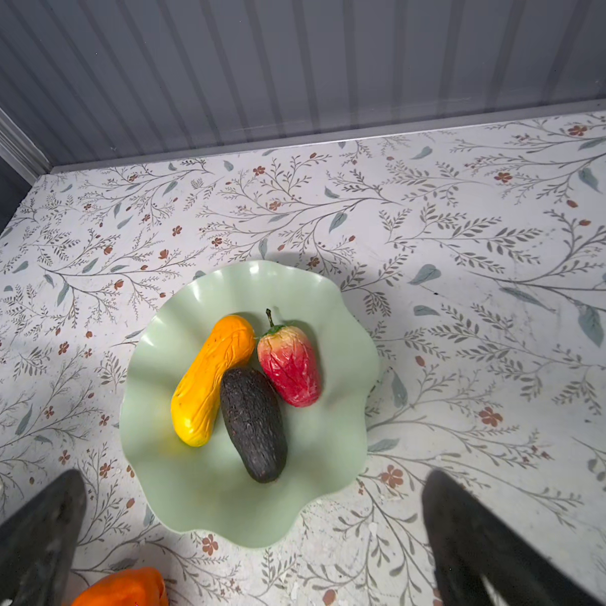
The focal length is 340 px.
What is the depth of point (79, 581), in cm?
31.0
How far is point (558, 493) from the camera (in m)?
0.240
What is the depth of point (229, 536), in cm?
23.4
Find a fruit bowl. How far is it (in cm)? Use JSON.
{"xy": [203, 493], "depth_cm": 27.6}
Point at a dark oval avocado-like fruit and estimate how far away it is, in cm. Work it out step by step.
Location: (250, 405)
Endpoints: (228, 431), (281, 417)
Span in the image = √((281 − 228)² + (431 − 417)²) = 55 px
True span ≈ 4.6 cm
Depth = focal length × true span ÷ span in the image = 340 × 4.6 ÷ 55 = 28.4 cm
